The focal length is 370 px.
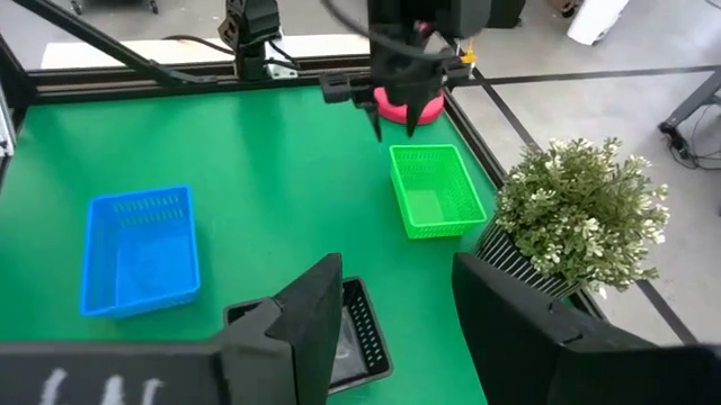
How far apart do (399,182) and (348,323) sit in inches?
8.02

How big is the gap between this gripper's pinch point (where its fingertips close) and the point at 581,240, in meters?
0.305

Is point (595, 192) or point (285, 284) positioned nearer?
point (595, 192)

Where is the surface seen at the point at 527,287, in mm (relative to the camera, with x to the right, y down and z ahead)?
(37, 18, 82)

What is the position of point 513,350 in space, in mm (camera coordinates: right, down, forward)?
(30, 29, 73)

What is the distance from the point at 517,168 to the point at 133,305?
0.431 meters

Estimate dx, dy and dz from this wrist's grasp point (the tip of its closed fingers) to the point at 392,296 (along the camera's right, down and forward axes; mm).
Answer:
(29, 101, 374)

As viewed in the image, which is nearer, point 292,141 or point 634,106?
point 292,141

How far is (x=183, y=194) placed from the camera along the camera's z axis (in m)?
0.465

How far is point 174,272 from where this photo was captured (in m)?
0.452

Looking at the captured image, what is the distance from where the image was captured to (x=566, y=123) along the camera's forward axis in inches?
87.76

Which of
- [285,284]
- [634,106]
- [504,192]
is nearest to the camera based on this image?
[504,192]

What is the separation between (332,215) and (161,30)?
7.523ft

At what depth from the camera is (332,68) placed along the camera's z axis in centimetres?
75.2

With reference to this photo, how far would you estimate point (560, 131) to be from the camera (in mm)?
2174

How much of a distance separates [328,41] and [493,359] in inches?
33.28

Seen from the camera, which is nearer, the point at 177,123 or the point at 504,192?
the point at 504,192

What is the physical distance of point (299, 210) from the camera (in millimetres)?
543

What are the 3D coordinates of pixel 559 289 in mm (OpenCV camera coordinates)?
(221, 94, 410)

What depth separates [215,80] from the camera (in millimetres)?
668

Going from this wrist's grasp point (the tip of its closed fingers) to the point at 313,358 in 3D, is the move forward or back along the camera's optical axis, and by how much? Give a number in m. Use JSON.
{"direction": "back", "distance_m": 0.039}

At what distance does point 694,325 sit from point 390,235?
1.707 m

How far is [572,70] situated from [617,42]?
0.812 metres

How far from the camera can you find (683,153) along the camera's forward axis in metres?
2.198

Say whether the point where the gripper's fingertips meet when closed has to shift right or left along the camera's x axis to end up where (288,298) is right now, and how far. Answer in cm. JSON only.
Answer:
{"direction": "left", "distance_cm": 2.5}

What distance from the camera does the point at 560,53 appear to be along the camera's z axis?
276.1 centimetres

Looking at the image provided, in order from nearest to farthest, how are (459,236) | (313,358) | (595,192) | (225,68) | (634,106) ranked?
(313,358), (595,192), (459,236), (225,68), (634,106)
